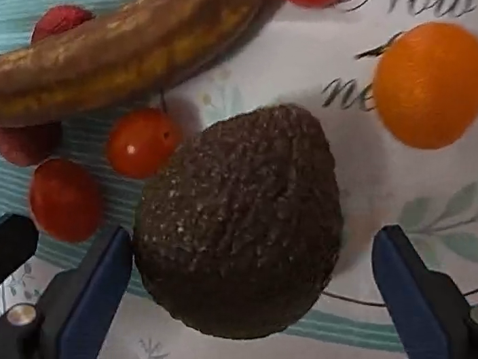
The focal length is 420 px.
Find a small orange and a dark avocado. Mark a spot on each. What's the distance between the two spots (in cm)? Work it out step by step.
Small orange: pixel (432, 83), depth ~ 10.7 cm
Dark avocado: pixel (241, 221), depth ~ 10.2 cm
Gap in the image plane ~ 6.3 cm
Depth gap = 10.7 - 10.2 = 0.5 cm
Distance = sqrt(gap in the image plane**2 + depth gap**2) = sqrt(6.3**2 + 0.5**2) = 6.3 cm
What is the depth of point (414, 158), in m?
0.137
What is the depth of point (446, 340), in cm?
6.3
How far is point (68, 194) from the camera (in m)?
0.155
